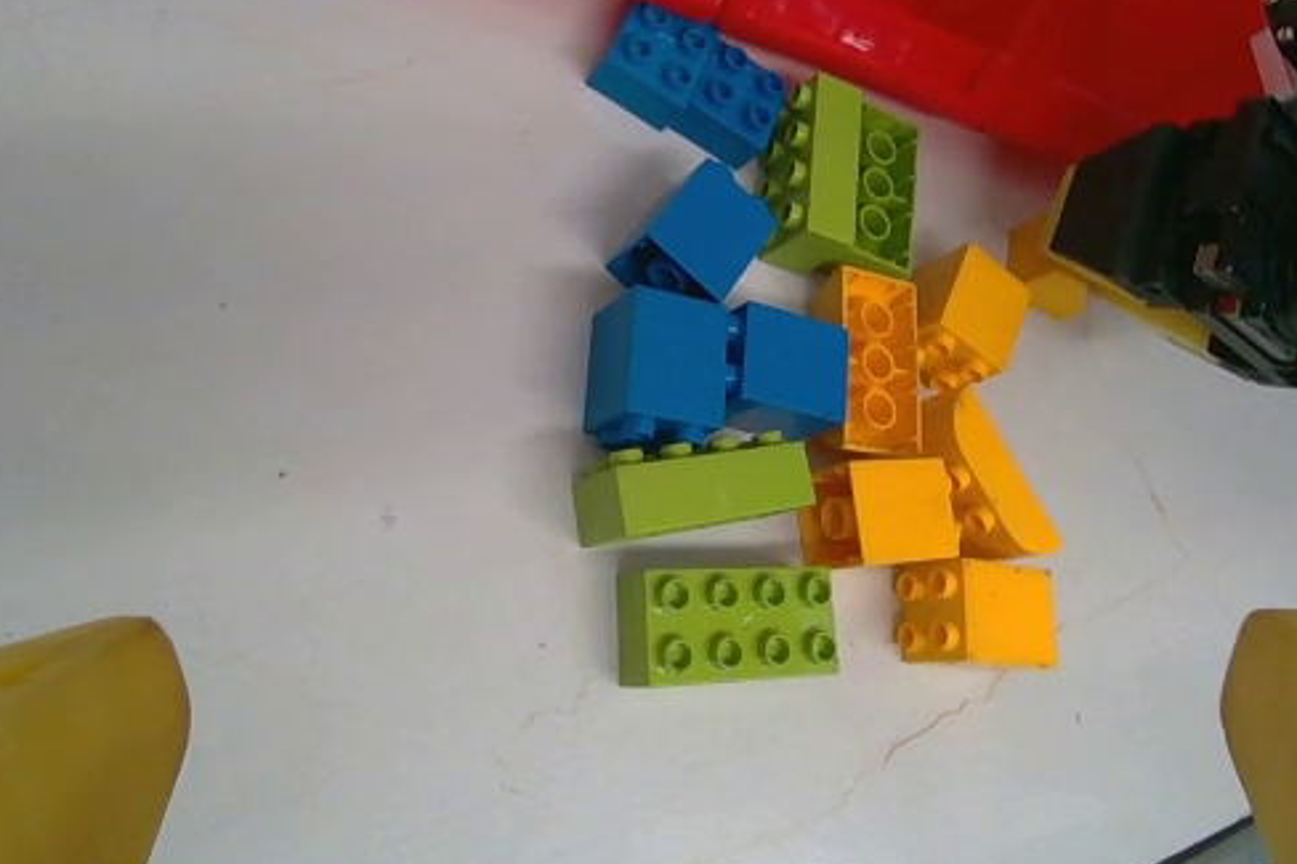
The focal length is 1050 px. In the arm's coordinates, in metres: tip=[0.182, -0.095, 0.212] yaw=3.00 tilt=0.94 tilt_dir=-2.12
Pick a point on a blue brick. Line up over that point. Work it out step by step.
Blue brick: pixel (710, 229)
Where the gripper would land: (310, 694)
Offset right in the image: about 0.096 m
Offset up in the image: about 0.134 m
Image right, in the arm's axes = (cos(yaw), sin(yaw)) = (cos(3.00), sin(3.00)) = (-0.990, 0.141)
Image up, in the arm's axes = (-sin(yaw), cos(yaw)) = (-0.141, -0.990)
Move = offset right * image right + offset up * image up = 0.096 * (-0.990, 0.141) + 0.134 * (-0.141, -0.990) = (-0.114, -0.119) m
New position = tip + move = (0.182, -0.095) + (-0.114, -0.119) = (0.068, -0.214) m
Distance to move = sqrt((-0.114)^2 + (-0.119)^2) = 0.165 m
Already lined up (within 0.02 m)? 0.165 >= 0.02, so no
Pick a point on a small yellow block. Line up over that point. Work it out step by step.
Small yellow block: pixel (968, 612)
Where the gripper would land: (310, 694)
Offset right in the image: about 0.189 m
Offset up in the image: about 0.024 m
Image right, in the arm's axes = (cos(yaw), sin(yaw)) = (cos(3.00), sin(3.00)) = (-0.990, 0.141)
Image up, in the arm's axes = (-sin(yaw), cos(yaw)) = (-0.141, -0.990)
Move = offset right * image right + offset up * image up = 0.189 * (-0.990, 0.141) + 0.024 * (-0.141, -0.990) = (-0.190, 0.003) m
New position = tip + move = (0.182, -0.095) + (-0.190, 0.003) = (-0.008, -0.092) m
Distance to move = sqrt((-0.190)^2 + 0.003^2) = 0.190 m
Already lined up (within 0.02 m)? 0.190 >= 0.02, so no
